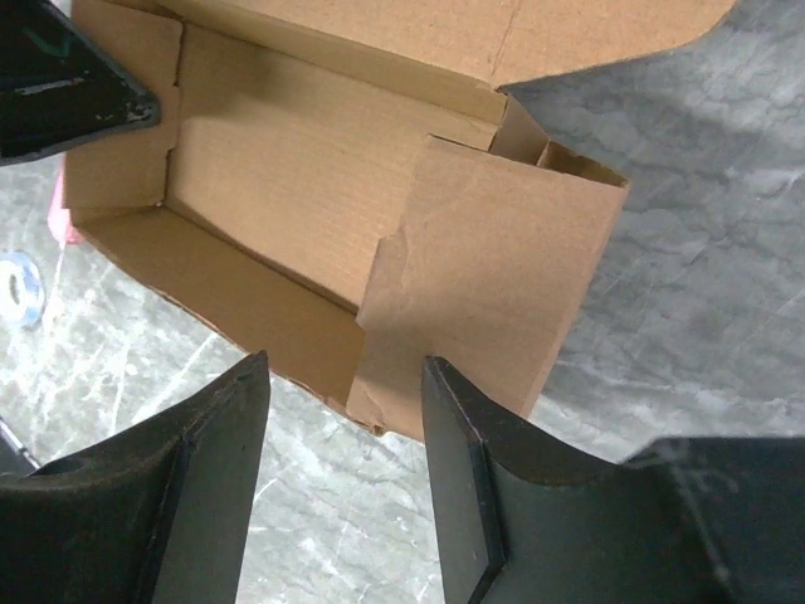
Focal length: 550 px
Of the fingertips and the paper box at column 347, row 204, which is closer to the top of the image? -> The paper box at column 347, row 204
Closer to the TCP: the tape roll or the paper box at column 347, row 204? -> The paper box
